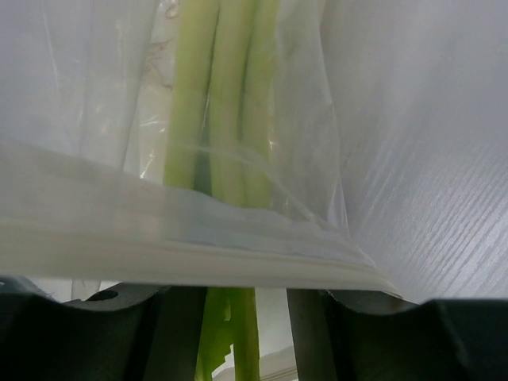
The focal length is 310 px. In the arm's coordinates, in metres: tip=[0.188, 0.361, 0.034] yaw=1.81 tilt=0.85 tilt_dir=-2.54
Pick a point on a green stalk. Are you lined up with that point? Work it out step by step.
Green stalk: at (198, 13)
Spot straight below the gripper: (246, 235)
Offset right in the picture ≈ -0.027 m
Offset up in the picture ≈ 0.109 m
Picture right, in the arm's axes = (cos(yaw), sin(yaw)) = (cos(1.81), sin(1.81)) = (-0.237, 0.972)
Picture up, in the arm's axes = (-sin(yaw), cos(yaw)) = (-0.972, -0.237)
Move = offset right × picture right + offset up × picture up = -0.027 × (-0.237, 0.972) + 0.109 × (-0.972, -0.237) = (-0.100, -0.052) m
New position = tip + move = (0.188, 0.361) + (-0.100, -0.052) = (0.088, 0.309) m
Length of the move = √((-0.100)² + (-0.052)²) = 0.113 m
Lined up (within 0.02 m)? 0.113 ≥ 0.02, so no
